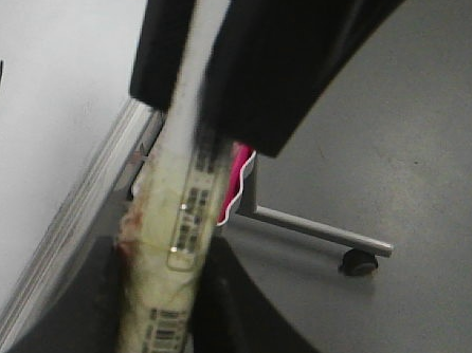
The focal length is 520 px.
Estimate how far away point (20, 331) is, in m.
0.235
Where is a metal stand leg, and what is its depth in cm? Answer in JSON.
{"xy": [319, 231], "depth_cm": 107.8}
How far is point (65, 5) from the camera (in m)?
0.278
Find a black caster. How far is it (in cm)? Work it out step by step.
Position in the image: (360, 261)
Endpoints: (355, 276), (363, 250)
Apparent size = √((363 − 355)² + (276 − 250)²) = 27 px
Real size ≈ 5.6 cm
Depth = focal length × real size / apparent size = 520 × 5.6 / 27 = 107.9 cm
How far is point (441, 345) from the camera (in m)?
0.978
